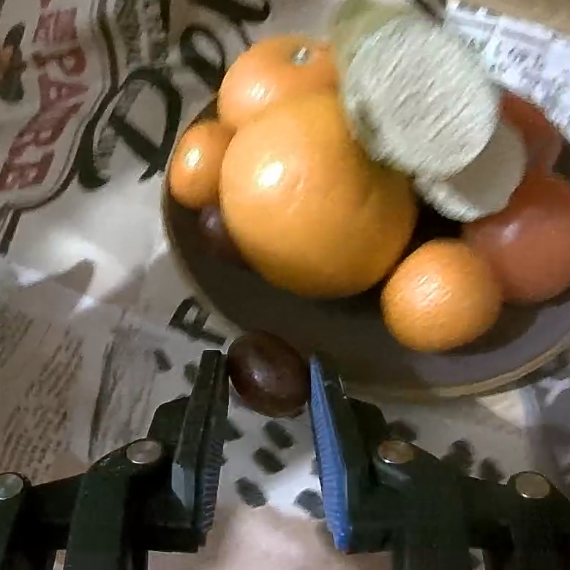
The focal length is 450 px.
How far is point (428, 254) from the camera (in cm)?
12.9
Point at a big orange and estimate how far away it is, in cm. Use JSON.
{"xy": [322, 219], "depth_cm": 12.2}
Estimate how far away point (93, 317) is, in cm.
17.4
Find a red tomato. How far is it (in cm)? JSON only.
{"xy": [533, 243], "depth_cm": 12.5}
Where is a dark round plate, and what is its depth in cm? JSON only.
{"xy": [347, 328], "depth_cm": 15.4}
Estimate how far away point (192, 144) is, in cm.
16.7
